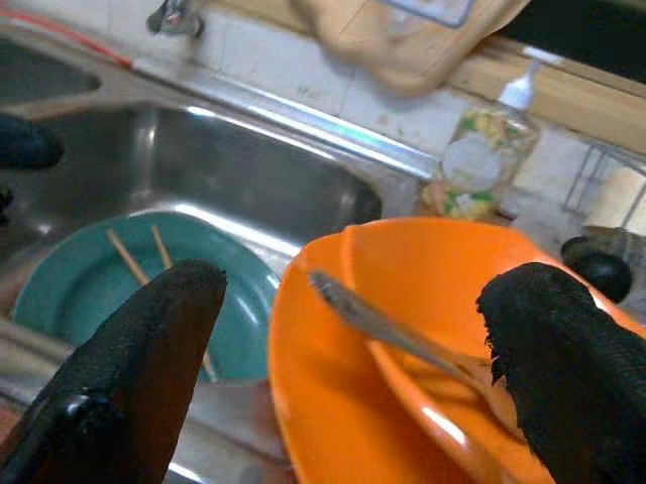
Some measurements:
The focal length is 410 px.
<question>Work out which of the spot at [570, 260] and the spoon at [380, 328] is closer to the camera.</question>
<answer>Between the spot at [570, 260] and the spoon at [380, 328], the lens is nearest to the spoon at [380, 328].</answer>
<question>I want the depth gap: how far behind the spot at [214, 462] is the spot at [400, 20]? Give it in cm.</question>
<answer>The offset in depth of the spot at [400, 20] relative to the spot at [214, 462] is 32.6 centimetres.</answer>
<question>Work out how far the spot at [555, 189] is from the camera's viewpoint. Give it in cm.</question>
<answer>The distance from the camera to the spot at [555, 189] is 53.8 centimetres.</answer>
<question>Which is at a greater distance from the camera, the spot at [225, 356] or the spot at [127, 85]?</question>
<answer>Comparing the spot at [225, 356] with the spot at [127, 85], the object at greater depth is the spot at [127, 85].</answer>
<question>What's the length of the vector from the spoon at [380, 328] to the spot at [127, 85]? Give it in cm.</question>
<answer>The vector from the spoon at [380, 328] to the spot at [127, 85] has a length of 52.5 centimetres.</answer>
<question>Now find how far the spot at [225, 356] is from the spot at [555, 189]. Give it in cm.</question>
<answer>The spot at [555, 189] and the spot at [225, 356] are 46.6 centimetres apart.</answer>
